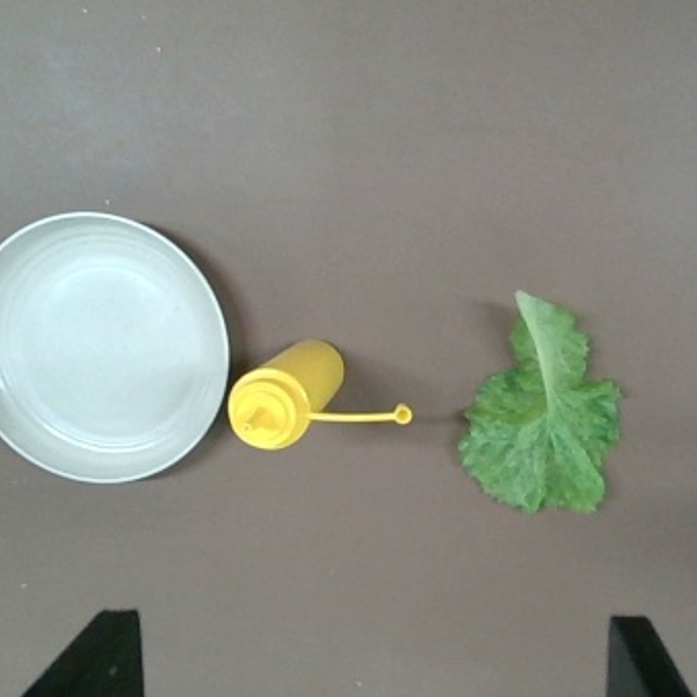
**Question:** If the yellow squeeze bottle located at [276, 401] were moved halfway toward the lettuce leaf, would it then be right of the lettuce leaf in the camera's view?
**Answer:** No.

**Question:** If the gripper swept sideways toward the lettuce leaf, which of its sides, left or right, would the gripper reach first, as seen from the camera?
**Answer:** Left.

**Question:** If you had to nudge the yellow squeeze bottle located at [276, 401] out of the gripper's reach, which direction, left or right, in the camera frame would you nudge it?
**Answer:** Left.

